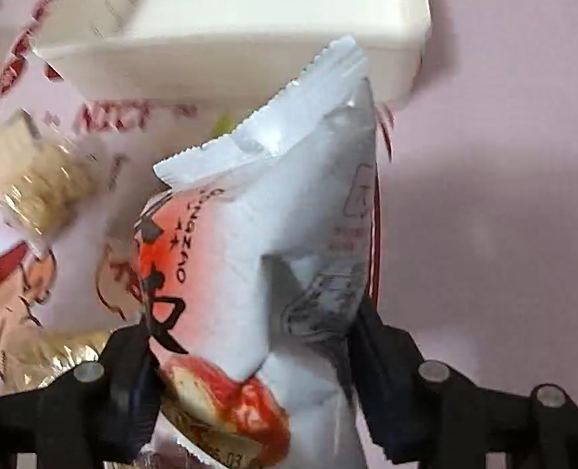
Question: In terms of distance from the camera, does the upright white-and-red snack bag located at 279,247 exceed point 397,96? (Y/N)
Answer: N.

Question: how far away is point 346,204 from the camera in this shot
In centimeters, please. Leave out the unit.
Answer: 8.5

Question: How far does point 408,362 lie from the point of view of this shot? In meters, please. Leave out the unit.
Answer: 0.088

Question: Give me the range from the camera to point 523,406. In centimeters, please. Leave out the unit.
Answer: 7.4

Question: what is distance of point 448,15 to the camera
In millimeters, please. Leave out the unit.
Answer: 329

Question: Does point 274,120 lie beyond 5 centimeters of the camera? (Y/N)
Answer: Y.

